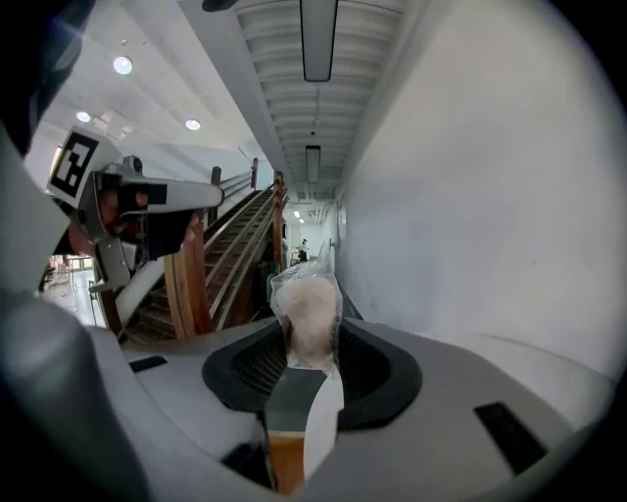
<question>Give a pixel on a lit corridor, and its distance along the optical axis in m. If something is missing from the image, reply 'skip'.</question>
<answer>(x=309, y=230), 4.5 m</answer>
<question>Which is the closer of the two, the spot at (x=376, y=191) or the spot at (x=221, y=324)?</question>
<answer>The spot at (x=221, y=324).</answer>
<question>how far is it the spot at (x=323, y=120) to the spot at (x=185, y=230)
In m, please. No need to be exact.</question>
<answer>2.2 m.</answer>
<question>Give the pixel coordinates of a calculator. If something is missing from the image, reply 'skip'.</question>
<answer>skip</answer>
